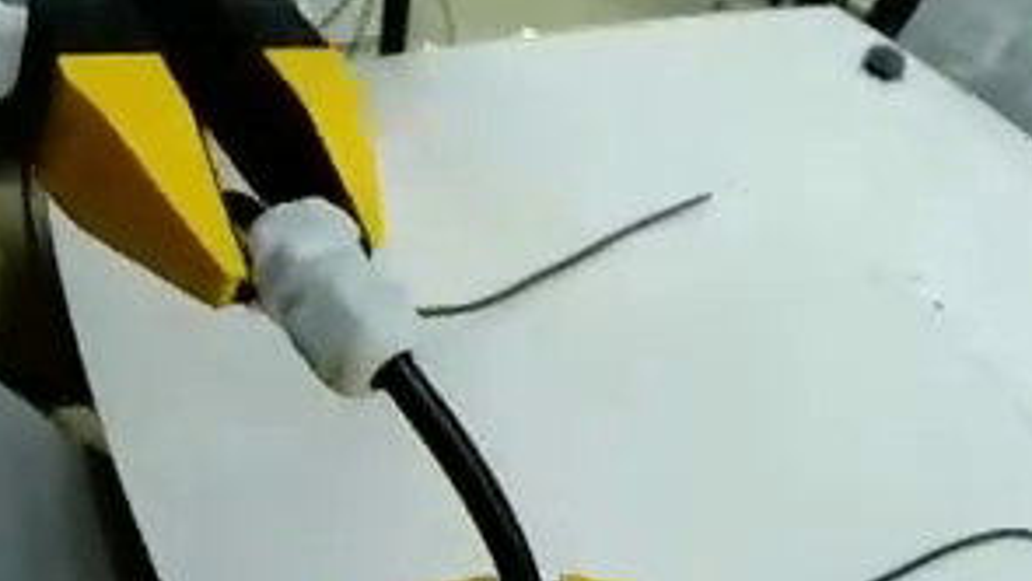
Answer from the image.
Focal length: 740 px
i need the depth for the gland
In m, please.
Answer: About 0.110 m.
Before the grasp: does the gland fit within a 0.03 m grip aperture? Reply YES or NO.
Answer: YES
